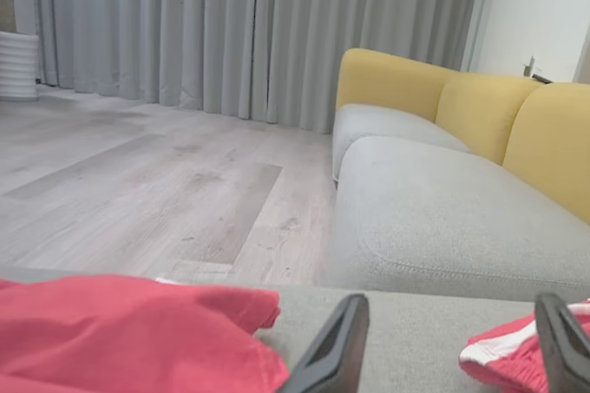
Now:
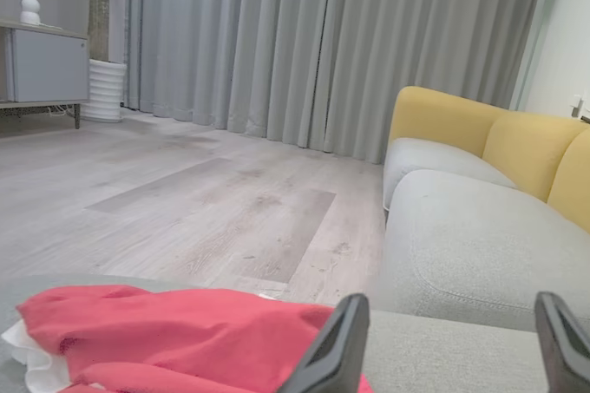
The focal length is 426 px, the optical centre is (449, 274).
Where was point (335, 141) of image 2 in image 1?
[279, 111]
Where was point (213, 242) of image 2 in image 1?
[147, 225]
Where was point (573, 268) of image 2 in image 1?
[528, 230]
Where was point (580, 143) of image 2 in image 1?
[532, 102]
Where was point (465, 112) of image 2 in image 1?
[414, 74]
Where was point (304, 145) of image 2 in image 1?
[246, 116]
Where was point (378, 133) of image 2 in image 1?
[325, 100]
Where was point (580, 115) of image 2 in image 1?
[532, 74]
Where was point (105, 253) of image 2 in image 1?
[23, 245]
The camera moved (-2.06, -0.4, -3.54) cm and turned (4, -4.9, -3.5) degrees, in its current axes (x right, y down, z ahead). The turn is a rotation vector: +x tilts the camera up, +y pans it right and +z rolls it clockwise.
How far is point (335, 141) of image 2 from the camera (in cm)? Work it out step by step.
Same point in image 1: (279, 111)
Lens distortion: small
With the camera's turn undone = (279, 111) rotated by (-4, 4.9, 3.5) degrees = (332, 140)
Disparity in x = 332 − 335 = -3 px, too small to triangulate
Estimated depth ≈ 344.7 cm
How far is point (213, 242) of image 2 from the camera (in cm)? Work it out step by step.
Same point in image 1: (147, 225)
Lens distortion: too large to triangulate
Estimated depth ≈ 135.2 cm
